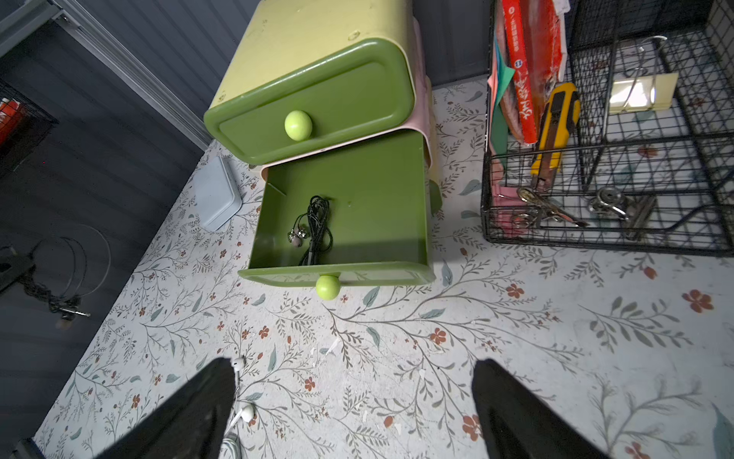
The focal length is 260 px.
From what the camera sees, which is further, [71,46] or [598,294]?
[71,46]

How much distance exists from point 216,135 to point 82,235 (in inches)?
22.26

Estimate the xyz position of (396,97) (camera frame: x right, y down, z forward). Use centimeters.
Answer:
(3.1, -9.3, 20.1)

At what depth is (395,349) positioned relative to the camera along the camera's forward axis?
11.55 inches

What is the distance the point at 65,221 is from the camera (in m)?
0.54

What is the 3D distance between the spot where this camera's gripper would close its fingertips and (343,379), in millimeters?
238

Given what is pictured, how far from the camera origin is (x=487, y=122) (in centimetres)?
26.2

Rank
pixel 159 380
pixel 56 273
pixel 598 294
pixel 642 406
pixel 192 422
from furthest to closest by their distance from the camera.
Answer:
1. pixel 56 273
2. pixel 159 380
3. pixel 598 294
4. pixel 642 406
5. pixel 192 422

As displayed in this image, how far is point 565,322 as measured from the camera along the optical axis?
242mm

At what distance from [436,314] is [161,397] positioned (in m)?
0.44

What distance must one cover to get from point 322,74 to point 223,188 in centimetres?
45.7

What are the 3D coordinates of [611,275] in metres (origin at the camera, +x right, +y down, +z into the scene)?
(0.243, 0.045, 0.244)

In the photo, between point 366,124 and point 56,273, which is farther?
point 56,273

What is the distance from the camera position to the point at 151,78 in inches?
25.50

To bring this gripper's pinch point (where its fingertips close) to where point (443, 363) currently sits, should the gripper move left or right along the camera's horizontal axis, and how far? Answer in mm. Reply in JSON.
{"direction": "right", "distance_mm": 90}

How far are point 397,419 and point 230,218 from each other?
0.47 m

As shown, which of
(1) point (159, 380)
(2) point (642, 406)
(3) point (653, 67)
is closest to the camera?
(2) point (642, 406)

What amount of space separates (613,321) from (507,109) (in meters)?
0.23

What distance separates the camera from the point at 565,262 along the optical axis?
0.867 feet

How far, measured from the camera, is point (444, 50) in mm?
440

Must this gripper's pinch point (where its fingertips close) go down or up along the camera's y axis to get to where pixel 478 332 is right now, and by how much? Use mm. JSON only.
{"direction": "down", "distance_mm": 54}

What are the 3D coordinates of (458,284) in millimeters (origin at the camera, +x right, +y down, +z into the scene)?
(119, 64, 297)

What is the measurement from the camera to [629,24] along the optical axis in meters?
0.34

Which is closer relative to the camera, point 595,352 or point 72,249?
point 595,352

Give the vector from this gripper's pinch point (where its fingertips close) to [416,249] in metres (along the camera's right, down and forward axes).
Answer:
(0.059, -0.028, 0.159)

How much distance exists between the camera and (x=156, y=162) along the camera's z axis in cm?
68.4

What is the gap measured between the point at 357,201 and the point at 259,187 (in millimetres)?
332
